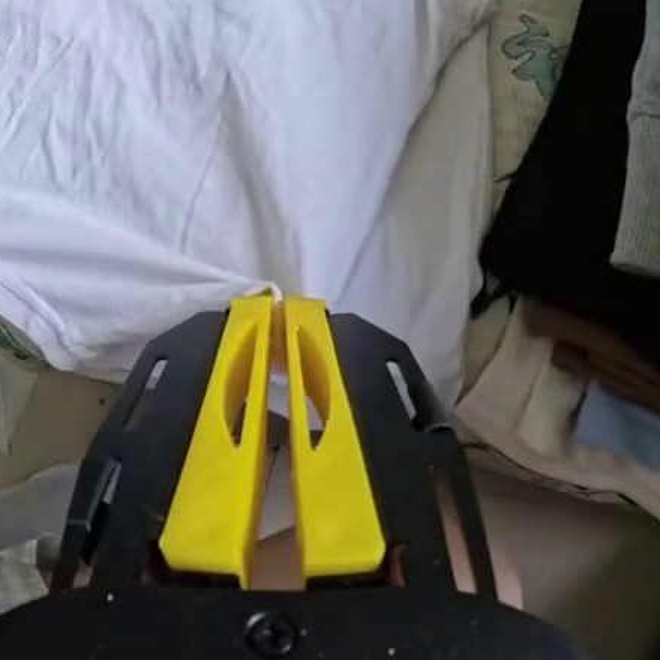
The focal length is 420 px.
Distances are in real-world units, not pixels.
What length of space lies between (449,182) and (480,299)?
0.063 metres

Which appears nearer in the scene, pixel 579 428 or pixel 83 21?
pixel 579 428

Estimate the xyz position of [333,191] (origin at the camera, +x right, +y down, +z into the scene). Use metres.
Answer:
(0.003, -0.073, 0.213)

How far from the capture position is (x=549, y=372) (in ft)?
0.632

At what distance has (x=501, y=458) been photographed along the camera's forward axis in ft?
0.783

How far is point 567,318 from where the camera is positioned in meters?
0.178

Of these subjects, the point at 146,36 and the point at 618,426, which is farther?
the point at 146,36

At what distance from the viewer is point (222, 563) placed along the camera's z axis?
0.058 meters

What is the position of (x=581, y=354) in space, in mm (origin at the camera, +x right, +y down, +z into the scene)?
(119, 12, 181)

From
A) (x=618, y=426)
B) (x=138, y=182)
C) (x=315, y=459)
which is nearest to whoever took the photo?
(x=315, y=459)

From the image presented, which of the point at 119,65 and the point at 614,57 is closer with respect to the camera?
the point at 614,57

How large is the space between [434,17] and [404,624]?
30.7 centimetres

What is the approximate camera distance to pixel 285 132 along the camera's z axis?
8.49 inches

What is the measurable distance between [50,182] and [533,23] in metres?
0.348

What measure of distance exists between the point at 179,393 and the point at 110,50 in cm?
29.0

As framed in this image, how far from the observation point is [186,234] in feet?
0.681

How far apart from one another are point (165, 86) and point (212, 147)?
0.064 m

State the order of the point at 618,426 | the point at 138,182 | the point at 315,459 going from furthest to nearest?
the point at 138,182 → the point at 618,426 → the point at 315,459

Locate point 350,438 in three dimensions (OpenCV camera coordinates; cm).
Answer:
(0.4, 2.0, 7.8)

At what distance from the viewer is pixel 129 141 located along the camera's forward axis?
0.220 m

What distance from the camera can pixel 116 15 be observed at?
238 mm

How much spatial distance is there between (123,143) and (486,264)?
0.219m

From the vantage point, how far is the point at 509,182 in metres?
0.210
